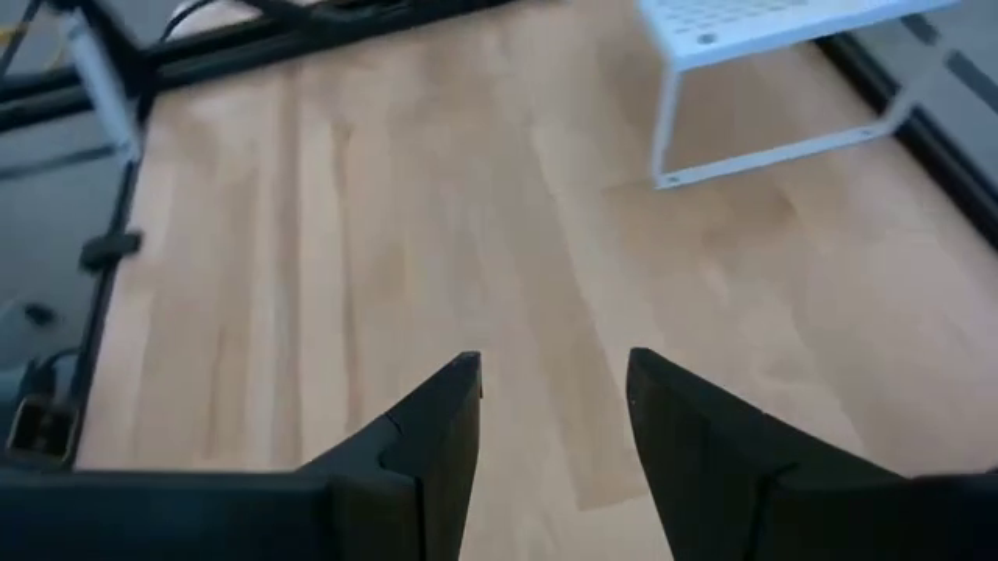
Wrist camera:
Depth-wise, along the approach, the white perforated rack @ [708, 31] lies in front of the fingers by 27.3 centimeters.
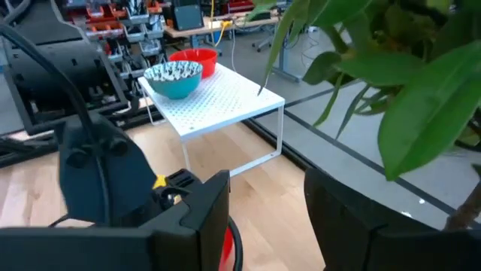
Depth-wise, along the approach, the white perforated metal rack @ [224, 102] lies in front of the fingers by 38.4 centimeters.
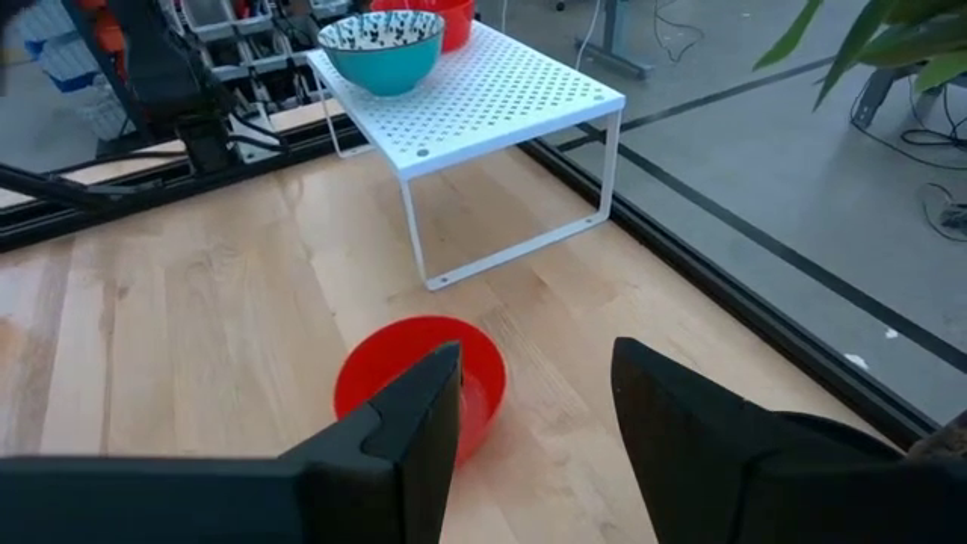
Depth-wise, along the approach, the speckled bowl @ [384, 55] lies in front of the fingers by 36.5 centimeters.
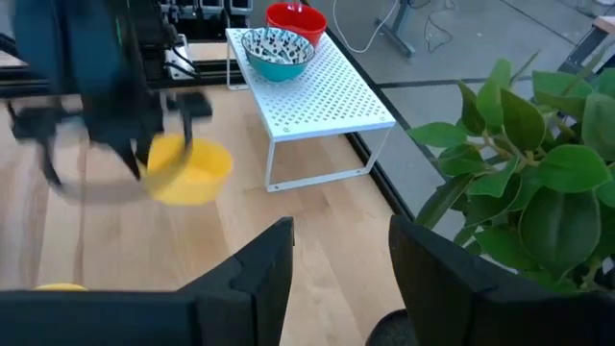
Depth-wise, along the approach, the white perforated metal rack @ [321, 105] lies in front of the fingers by 42.9 centimeters.
